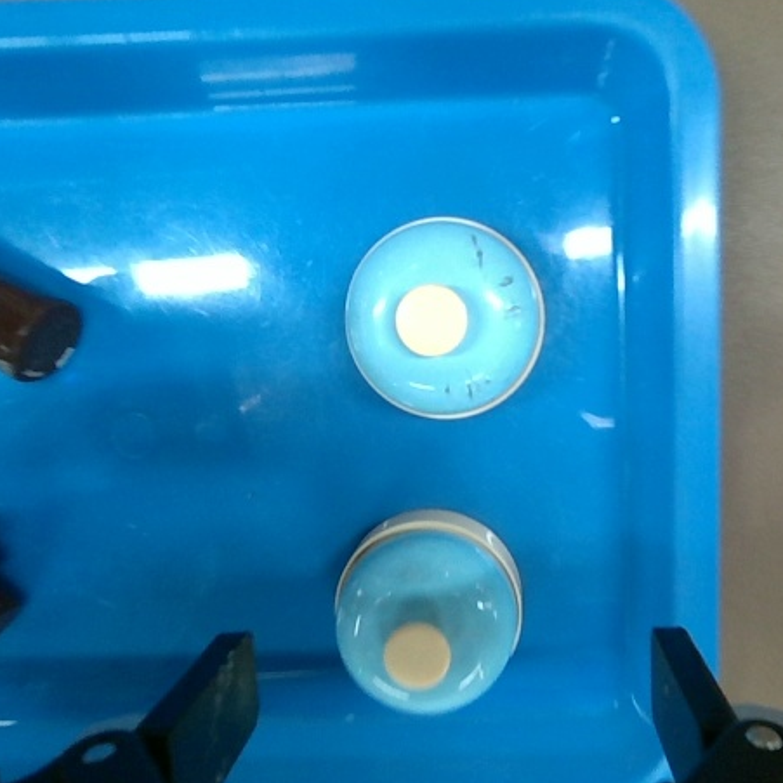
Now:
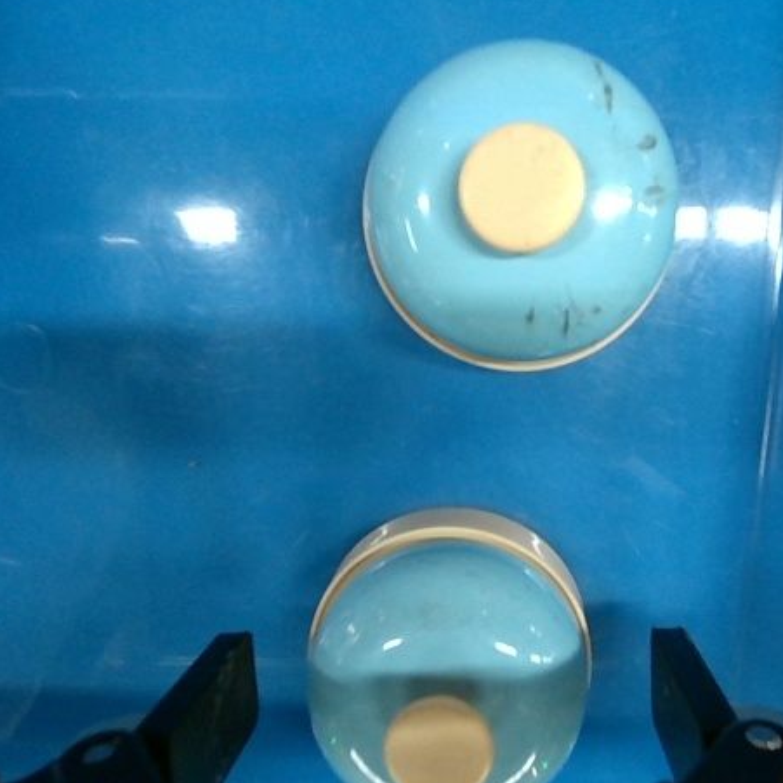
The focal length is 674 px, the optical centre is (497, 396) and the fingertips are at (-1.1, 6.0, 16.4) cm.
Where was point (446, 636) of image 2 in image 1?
[417, 587]
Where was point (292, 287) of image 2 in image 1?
[306, 373]
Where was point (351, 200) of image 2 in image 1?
[338, 316]
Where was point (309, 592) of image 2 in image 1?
[334, 577]
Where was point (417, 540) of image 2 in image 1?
[398, 532]
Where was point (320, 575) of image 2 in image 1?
[340, 565]
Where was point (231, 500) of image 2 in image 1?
[278, 519]
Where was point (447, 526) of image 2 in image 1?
[418, 522]
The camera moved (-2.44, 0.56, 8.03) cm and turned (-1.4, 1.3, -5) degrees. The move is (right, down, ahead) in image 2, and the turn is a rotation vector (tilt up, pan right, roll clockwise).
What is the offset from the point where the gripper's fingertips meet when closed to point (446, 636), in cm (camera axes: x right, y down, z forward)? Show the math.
Same point in image 1: (417, 587)
Lens distortion: small
Without the rotation = (417, 587) rotated by (1.4, -1.3, 5) degrees = (386, 562)
Parallax in y = 562 - 636 = -74 px
Pixels from centre = 562 - 396 = 166 px
Depth = (focal length × move down - pixels from centre × move ahead) / parallax = (674 × 0.56 - 166 × 8.03) / (-74) = (377.44 - 1332.98) / (-74) = -955.54 / (-74) = 12.9 cm
Right of the camera = (x - centre x) × depth / focal length = (446 - 497) × 12.9 / 674 = -1.0 cm
Down from the camera = (y - centre y) × depth / focal length = (636 - 396) × 12.9 / 674 = 4.6 cm
From the fingertips = (right, down, depth) - fingertips = (-1.0, 4.6, 12.9) - (-1.1, 6.0, 16.4) = (0.1, -1.4, -3.5) cm
Would closing now pinch that exact spot? maybe
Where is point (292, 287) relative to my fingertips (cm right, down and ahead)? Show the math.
Same point in image 1: (306, 373)
Lens distortion: small
Without the rotation = (306, 373) rotated by (1.4, -1.3, 5) degrees = (293, 339)
Parallax in y = 339 - 287 = 52 px
Pixels from centre = 339 - 396 = -57 px
Depth = (focal length × move down - pixels from centre × move ahead) / parallax = (674 × 0.56 - (-57) × 8.03) / 52 = (377.44 - (-457.71)) / 52 = 835.15 / 52 = 16.1 cm
Right of the camera = (x - centre x) × depth / focal length = (292 - 497) × 16.1 / 674 = -4.9 cm
Down from the camera = (y - centre y) × depth / focal length = (287 - 396) × 16.1 / 674 = -2.6 cm
From the fingertips = (right, down, depth) - fingertips = (-4.9, -2.6, 16.1) - (-1.1, 6.0, 16.4) = (-3.8, -8.6, -0.3) cm
Would closing now pinch that exact spot? no
